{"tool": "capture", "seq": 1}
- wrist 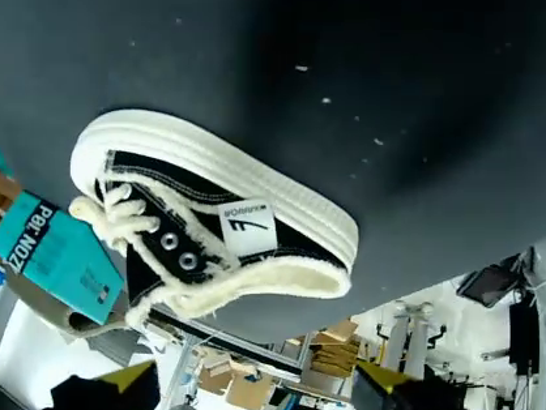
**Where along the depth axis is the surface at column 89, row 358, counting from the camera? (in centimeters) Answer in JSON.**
{"answer_cm": 239.8}

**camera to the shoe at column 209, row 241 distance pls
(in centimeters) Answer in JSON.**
{"answer_cm": 16.3}

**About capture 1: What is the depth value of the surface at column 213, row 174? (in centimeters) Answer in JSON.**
{"answer_cm": 17.8}

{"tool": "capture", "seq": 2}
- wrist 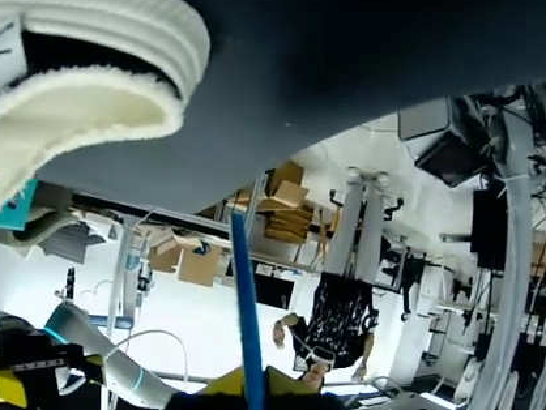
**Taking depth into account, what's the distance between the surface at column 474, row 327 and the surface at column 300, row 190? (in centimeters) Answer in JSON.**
{"answer_cm": 287.2}

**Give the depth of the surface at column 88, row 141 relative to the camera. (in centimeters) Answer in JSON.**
{"answer_cm": 12.9}

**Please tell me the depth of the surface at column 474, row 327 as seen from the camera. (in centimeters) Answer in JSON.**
{"answer_cm": 253.3}

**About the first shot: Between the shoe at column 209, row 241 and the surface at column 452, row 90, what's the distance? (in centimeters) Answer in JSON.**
{"answer_cm": 16.5}

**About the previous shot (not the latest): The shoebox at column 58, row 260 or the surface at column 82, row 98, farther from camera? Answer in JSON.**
{"answer": "shoebox at column 58, row 260"}

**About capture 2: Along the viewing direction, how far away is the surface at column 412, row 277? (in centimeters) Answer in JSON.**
{"answer_cm": 349.7}

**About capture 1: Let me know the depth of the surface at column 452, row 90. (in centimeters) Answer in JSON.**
{"answer_cm": 11.2}

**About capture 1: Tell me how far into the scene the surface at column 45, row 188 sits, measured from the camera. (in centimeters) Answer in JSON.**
{"answer_cm": 37.4}

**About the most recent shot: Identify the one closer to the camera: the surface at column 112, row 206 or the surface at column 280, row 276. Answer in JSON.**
{"answer": "surface at column 112, row 206"}

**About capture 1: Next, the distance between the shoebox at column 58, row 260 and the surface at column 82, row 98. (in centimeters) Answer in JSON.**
{"answer_cm": 33.5}

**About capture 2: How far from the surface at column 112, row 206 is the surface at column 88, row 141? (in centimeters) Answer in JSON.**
{"answer_cm": 126.8}

